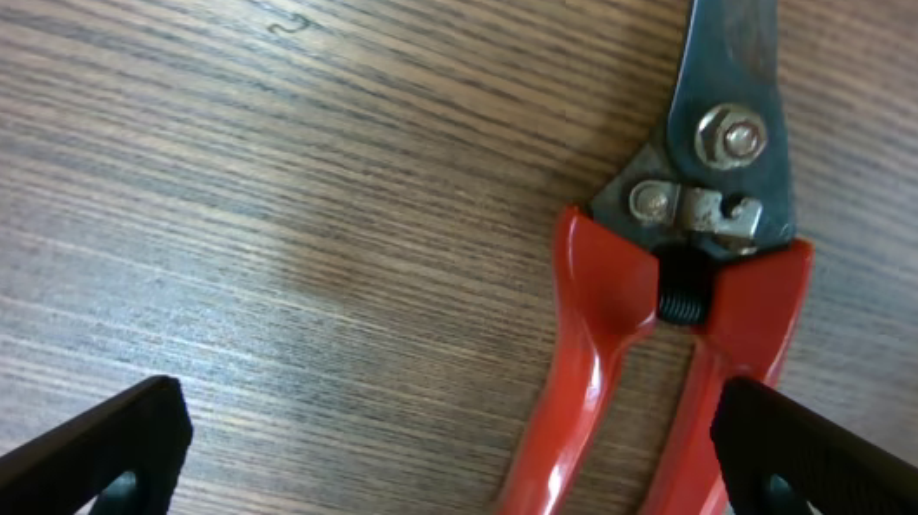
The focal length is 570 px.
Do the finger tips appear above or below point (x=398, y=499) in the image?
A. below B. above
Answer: B
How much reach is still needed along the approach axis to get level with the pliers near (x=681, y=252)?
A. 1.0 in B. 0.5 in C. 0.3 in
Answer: A
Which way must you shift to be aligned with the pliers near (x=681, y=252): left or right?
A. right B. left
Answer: A
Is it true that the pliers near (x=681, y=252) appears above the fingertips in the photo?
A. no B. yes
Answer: B
